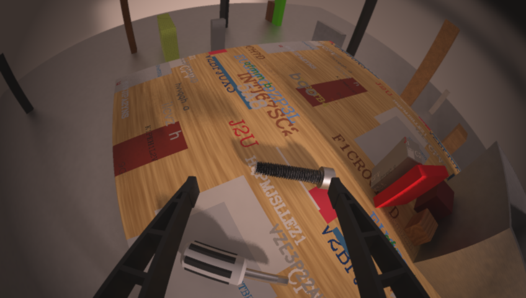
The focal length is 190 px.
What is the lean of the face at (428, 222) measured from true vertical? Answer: 90°.
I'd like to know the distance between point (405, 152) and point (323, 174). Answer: 9.6 cm.
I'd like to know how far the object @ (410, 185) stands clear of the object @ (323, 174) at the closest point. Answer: 6.5 cm.
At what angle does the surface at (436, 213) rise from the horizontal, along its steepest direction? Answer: 90°.
